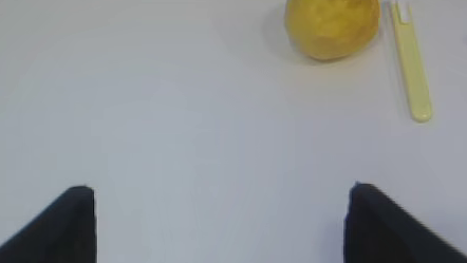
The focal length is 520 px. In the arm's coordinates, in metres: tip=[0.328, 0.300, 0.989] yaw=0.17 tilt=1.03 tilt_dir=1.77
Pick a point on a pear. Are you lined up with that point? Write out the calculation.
Pear: at (333, 7)
Going straight down, the gripper lands: below the image
Offset right in the image ≈ 0.081 m
Offset up in the image ≈ 0.239 m
Image right, in the arm's axes = (cos(yaw), sin(yaw)) = (cos(0.17), sin(0.17)) = (0.986, 0.169)
Image up, in the arm's axes = (-sin(yaw), cos(yaw)) = (-0.169, 0.986)
Move = offset right · image right + offset up · image up = 0.081 · (0.986, 0.169) + 0.239 · (-0.169, 0.986) = (0.039, 0.249) m
Target = tip + move = (0.328, 0.300) + (0.039, 0.249) = (0.367, 0.549) m
Length of the move = √(0.039² + 0.249²) = 0.252 m
Lined up (within 0.02 m)? 0.252 ≥ 0.02, so no
